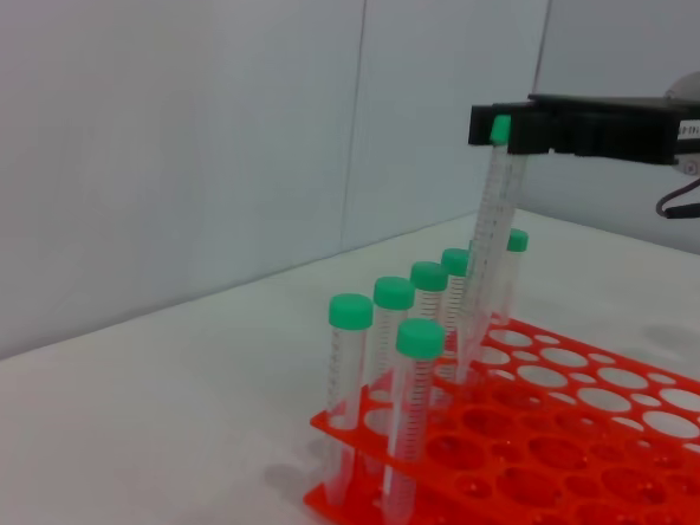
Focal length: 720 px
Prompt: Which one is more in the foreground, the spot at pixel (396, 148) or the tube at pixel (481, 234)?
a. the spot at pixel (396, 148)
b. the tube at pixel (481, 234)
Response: b

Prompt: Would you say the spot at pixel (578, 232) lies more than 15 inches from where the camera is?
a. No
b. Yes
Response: b

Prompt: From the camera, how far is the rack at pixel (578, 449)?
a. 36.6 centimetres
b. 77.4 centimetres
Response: a

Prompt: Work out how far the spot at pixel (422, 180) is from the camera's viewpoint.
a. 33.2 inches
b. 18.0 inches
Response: a

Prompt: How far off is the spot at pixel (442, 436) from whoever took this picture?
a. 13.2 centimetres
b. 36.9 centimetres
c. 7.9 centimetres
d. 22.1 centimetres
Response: b

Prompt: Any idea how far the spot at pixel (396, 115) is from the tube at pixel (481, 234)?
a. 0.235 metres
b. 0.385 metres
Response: b

